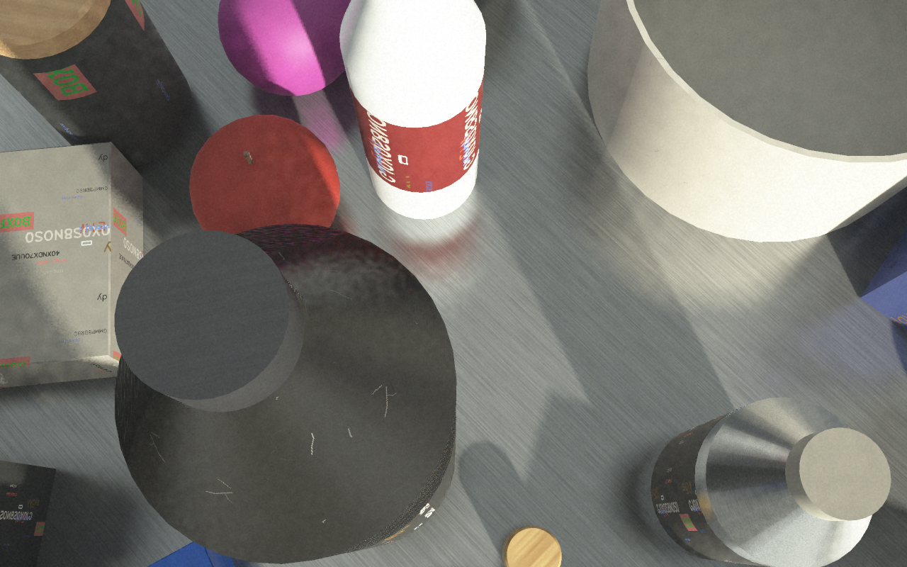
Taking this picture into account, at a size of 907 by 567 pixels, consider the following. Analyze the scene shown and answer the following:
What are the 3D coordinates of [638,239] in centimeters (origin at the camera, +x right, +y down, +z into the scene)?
(10.1, -2.4, 48.2)

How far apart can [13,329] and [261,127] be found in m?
0.152

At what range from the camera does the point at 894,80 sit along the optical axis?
50.4 cm

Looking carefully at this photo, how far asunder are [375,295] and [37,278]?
0.285 metres

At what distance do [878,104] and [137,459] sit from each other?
452 millimetres

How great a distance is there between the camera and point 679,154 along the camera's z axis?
0.425 metres

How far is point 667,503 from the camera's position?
0.402 m

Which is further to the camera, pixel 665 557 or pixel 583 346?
pixel 583 346

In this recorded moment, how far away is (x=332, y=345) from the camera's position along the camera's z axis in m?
0.181

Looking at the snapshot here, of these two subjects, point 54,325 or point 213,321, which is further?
point 54,325

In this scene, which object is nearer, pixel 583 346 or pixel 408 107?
pixel 408 107

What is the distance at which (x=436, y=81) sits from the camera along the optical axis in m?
0.346

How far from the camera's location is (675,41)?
0.511 m

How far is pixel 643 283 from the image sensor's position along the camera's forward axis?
1.561ft

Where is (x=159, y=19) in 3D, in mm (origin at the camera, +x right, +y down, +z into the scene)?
(-173, -155, 519)

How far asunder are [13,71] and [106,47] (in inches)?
1.61

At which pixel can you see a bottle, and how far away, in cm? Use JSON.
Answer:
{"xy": [284, 392], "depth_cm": 16.8}

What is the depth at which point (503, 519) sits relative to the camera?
443mm
